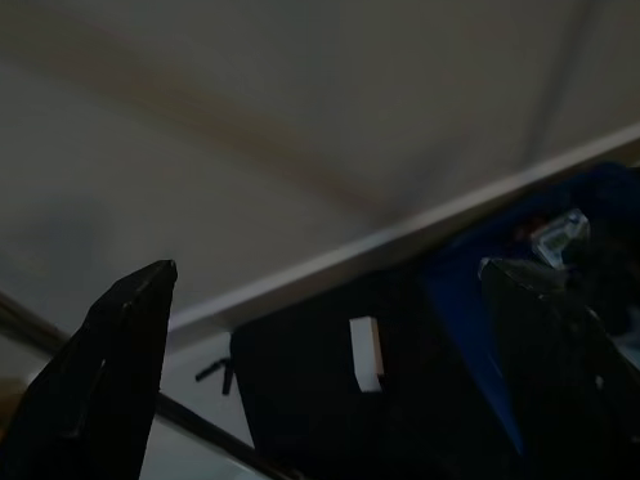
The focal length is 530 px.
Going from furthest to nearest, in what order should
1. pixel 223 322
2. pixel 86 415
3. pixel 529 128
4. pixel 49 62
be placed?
pixel 223 322 > pixel 529 128 > pixel 49 62 > pixel 86 415

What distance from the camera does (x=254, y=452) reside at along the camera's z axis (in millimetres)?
469

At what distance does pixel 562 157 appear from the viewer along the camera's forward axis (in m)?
0.645

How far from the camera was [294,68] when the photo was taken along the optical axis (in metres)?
0.364

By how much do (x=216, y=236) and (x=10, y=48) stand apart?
277mm

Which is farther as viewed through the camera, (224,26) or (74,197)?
(74,197)

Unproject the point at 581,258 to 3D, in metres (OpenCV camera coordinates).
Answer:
(0.309, 0.021, 0.631)

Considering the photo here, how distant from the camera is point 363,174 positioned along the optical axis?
520 millimetres

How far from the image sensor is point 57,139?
348mm

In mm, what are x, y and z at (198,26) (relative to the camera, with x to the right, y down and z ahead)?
(-72, -128, 309)

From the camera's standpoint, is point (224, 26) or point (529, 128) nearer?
point (224, 26)

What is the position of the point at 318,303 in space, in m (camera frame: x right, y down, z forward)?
(-0.002, 0.087, 0.733)

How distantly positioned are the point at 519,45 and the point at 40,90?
357 millimetres

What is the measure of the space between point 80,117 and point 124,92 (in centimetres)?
3.5

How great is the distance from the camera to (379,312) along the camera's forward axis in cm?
71.4

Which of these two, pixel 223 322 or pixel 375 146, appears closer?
pixel 375 146

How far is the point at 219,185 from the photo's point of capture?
0.456 metres

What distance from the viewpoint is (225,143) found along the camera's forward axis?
0.409m

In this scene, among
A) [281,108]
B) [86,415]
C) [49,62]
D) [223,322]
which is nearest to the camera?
[86,415]

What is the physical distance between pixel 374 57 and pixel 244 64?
0.098 metres

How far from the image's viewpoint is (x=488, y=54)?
42.2 centimetres

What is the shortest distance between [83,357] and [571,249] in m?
0.659

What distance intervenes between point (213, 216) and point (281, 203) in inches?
2.69
